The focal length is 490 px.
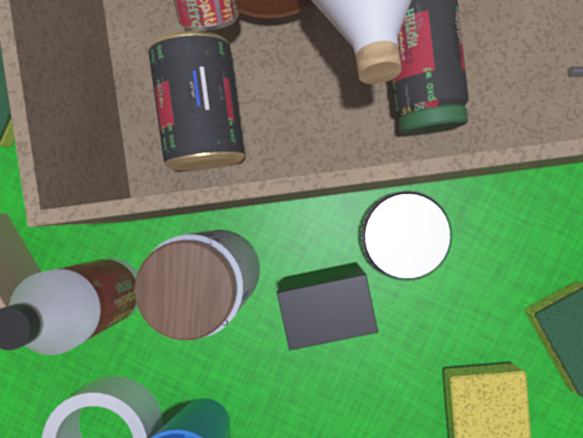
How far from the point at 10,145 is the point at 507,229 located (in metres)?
0.507

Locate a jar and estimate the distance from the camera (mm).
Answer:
(431, 64), 419 mm

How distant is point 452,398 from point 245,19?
417mm

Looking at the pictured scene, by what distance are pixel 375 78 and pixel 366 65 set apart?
1.9cm

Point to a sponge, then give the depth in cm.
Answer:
(487, 425), 45.5 cm

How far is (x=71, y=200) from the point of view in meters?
0.377

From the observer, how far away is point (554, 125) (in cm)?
47.9

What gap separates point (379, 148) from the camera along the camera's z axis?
487 millimetres

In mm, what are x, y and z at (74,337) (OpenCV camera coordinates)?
(-167, 91, 379)

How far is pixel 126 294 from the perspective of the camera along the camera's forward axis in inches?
18.07

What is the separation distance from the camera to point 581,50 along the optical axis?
47.7cm

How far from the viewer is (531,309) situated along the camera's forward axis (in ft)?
1.552

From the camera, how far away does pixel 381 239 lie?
17.97 inches

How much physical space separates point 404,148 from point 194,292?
254mm

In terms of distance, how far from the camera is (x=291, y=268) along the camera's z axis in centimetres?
49.6

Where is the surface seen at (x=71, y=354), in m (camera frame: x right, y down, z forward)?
(-0.227, 0.140, 0.509)
